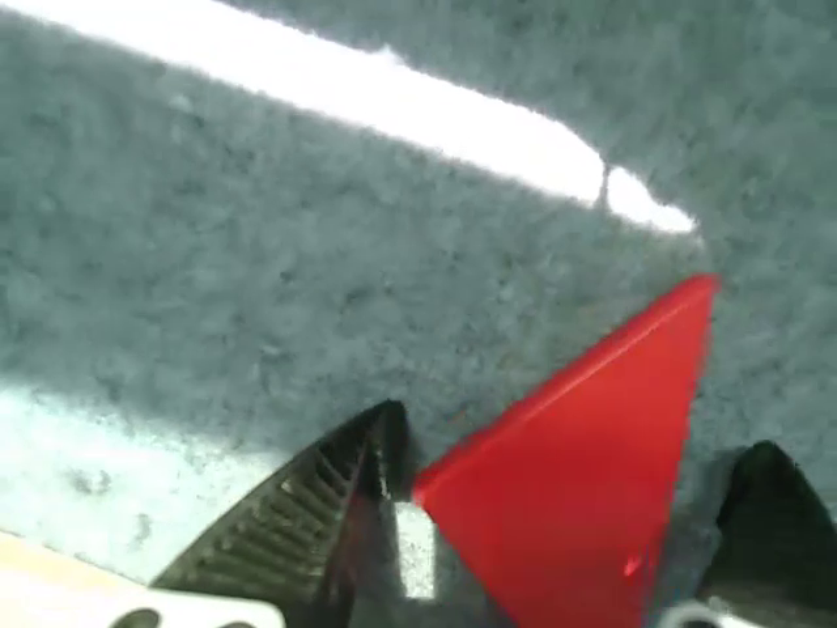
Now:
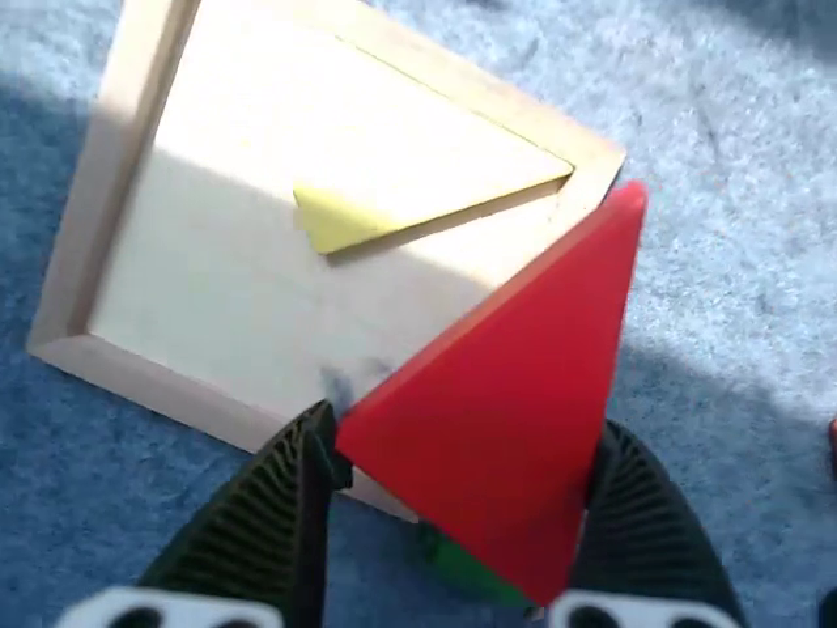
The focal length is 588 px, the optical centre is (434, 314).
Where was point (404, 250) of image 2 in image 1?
out of view
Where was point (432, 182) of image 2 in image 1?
out of view
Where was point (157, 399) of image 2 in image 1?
out of view
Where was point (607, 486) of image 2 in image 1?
on the gripper
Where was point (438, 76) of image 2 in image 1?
[28, 567]
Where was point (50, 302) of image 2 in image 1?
out of view
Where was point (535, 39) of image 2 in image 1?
[142, 520]
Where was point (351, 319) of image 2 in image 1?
out of view
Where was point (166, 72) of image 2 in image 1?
out of view
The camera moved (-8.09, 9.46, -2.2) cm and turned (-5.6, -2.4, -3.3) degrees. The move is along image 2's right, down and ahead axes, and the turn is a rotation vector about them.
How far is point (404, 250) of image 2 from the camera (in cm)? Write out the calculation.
Match in image 1: out of view, so can't triangulate
Depth: about 16.0 cm
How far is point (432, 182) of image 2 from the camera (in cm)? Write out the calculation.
Match in image 1: out of view, so can't triangulate
Depth: about 15.2 cm
